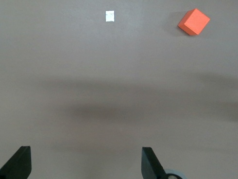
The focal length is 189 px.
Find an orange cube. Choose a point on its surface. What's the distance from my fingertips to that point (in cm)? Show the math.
Where the fingertips would meet: pixel (86, 151), depth ≈ 16.4 cm
Orange cube: pixel (193, 21), depth ≈ 48.7 cm
Forward = object depth − fingertip depth = 48.7 − 16.4 = 32.3 cm
Right of the fingertips ≈ 25.8 cm
Down from the fingertips ≈ -21.5 cm
Straight-line distance = √(forward² + right² + down²) = √(32.3² + 25.8² + (-21.5)²) = 46.6 cm
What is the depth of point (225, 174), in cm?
62.3
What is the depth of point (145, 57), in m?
0.556
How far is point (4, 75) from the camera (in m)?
0.583
